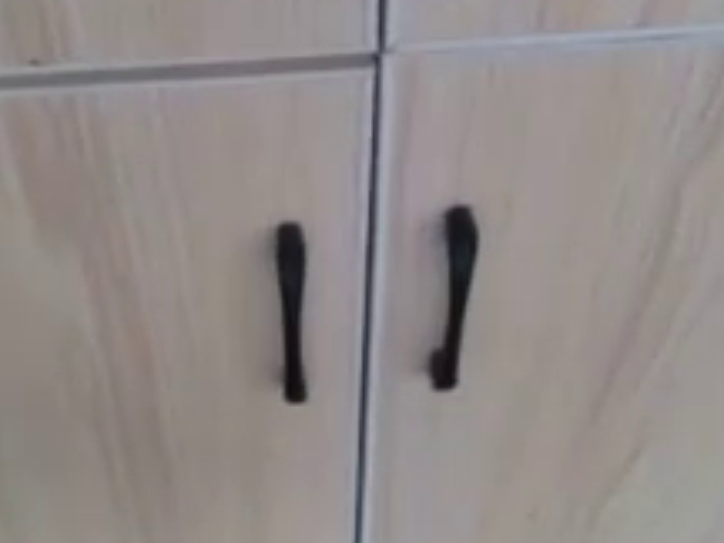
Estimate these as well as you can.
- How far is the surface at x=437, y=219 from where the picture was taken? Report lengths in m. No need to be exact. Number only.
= 0.51
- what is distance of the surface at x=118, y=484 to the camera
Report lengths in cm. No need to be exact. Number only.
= 71
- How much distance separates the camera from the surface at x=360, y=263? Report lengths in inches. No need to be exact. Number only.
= 21
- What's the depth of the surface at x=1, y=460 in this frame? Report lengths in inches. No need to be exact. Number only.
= 26
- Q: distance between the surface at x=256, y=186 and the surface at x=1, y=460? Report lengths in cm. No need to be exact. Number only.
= 31
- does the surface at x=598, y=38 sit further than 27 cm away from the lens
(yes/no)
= yes
